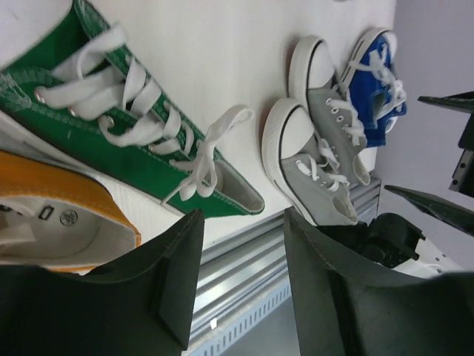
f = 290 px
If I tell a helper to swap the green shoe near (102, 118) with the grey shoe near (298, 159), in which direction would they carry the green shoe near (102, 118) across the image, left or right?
Right.
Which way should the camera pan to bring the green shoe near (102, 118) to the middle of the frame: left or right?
Left.
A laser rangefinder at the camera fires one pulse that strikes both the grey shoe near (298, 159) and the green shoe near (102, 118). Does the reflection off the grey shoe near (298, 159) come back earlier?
No.
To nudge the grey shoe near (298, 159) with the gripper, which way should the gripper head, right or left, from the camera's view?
Right.
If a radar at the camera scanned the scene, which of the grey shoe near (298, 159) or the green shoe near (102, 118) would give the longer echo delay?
The grey shoe.
